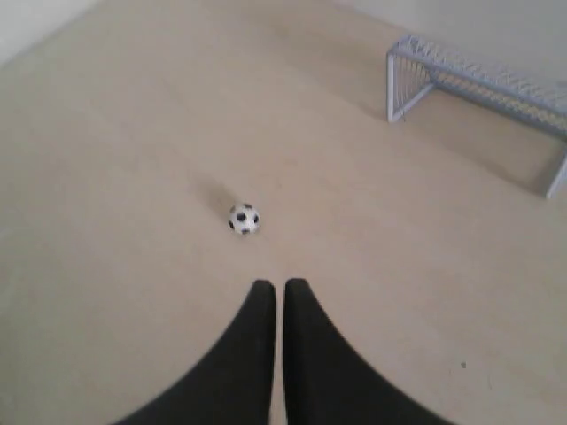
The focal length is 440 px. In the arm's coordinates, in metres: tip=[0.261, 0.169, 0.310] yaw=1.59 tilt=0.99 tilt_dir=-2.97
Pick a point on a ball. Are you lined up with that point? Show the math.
Ball: pixel (244, 219)
Going straight down, the gripper lands: below the image
Gap right in the image: about -0.105 m
Gap up in the image: about 0.222 m
Image right, in the arm's axes = (cos(yaw), sin(yaw)) = (cos(1.59), sin(1.59)) = (-0.019, 1.000)
Image up, in the arm's axes = (-sin(yaw), cos(yaw)) = (-1.000, -0.019)
Move = gap right * image right + gap up * image up = -0.105 * (-0.019, 1.000) + 0.222 * (-1.000, -0.019) = (-0.220, -0.109) m
Goal = tip + move = (0.261, 0.169) + (-0.220, -0.109) = (0.041, 0.060) m
Distance to move = sqrt((-0.220)^2 + (-0.109)^2) = 0.246 m
Lined up (within 0.02 m)? 0.246 >= 0.02, so no
